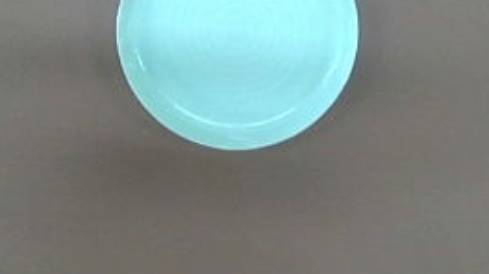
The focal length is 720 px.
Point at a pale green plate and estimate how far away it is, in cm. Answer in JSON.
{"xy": [236, 10], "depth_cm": 56.1}
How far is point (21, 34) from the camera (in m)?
0.56
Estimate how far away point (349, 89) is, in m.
0.57
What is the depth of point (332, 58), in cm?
56.7
